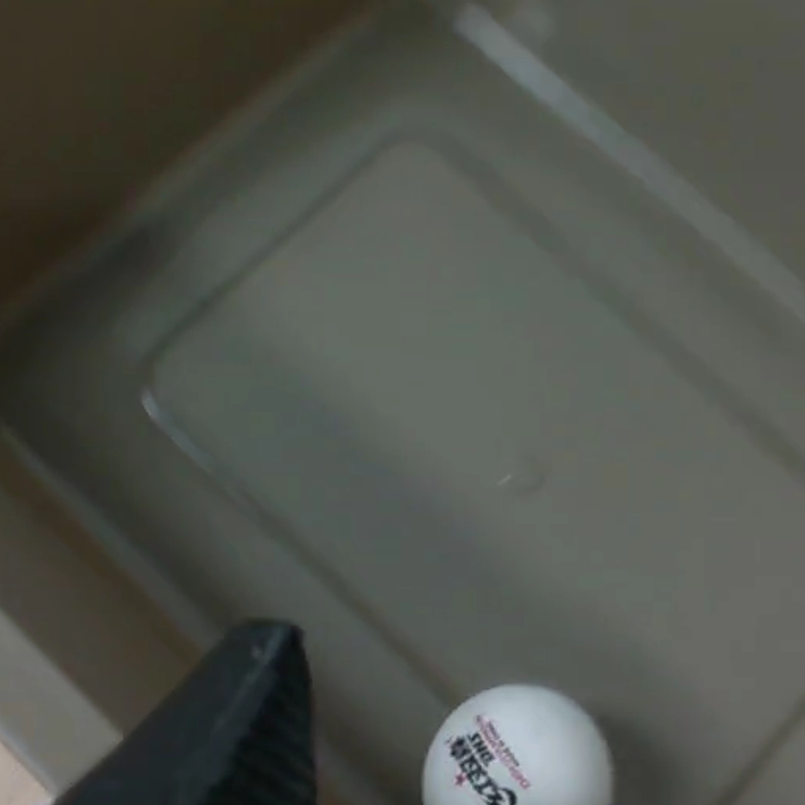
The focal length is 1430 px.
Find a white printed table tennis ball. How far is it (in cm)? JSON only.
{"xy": [520, 767], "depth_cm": 29.5}
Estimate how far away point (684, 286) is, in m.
0.368
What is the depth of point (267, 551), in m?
0.337
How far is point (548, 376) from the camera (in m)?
0.357
